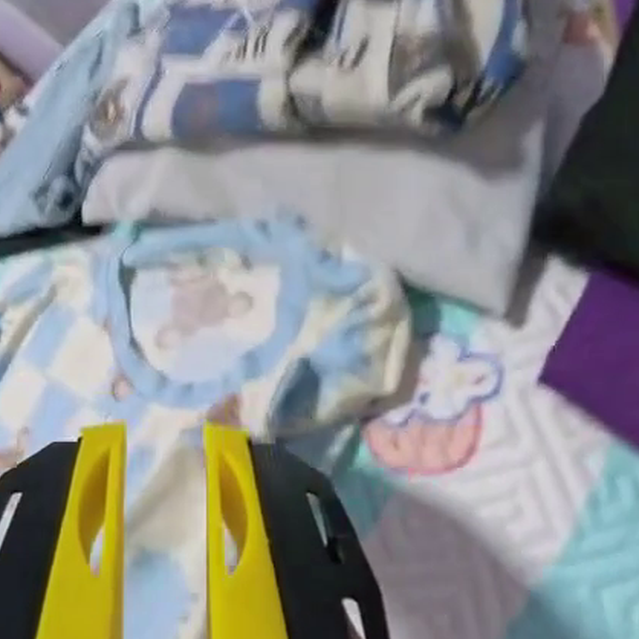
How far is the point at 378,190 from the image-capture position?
23.3 cm

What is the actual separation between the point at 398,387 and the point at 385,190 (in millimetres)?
100

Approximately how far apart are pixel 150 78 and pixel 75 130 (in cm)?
20.4

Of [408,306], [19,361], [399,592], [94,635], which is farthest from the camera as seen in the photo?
[19,361]

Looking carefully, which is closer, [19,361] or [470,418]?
[470,418]

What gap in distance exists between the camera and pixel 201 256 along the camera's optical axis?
32.0 centimetres

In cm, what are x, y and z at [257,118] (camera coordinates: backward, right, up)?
(-22.9, -2.7, 11.0)

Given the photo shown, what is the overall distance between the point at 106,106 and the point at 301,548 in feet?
1.218

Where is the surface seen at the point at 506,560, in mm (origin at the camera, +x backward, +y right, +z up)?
(-169, 90, -96)

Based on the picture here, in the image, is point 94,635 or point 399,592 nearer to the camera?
point 94,635

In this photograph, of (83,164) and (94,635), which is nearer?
(94,635)

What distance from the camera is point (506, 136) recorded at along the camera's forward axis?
0.691 ft

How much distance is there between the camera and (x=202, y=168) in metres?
0.288

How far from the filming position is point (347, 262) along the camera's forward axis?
24.7 centimetres

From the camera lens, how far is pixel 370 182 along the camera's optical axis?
234 millimetres

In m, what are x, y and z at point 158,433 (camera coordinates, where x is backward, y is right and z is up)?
(-0.266, -0.106, -0.074)

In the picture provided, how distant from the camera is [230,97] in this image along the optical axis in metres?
0.233

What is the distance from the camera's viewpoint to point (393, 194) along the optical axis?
0.229 m

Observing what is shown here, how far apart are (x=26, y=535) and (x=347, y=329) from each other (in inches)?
7.19

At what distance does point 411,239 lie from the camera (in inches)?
8.83

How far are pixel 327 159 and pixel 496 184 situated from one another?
0.090m

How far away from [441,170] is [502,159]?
3.1cm

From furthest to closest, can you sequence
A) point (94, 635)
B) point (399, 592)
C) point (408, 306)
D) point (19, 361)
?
point (19, 361), point (408, 306), point (399, 592), point (94, 635)
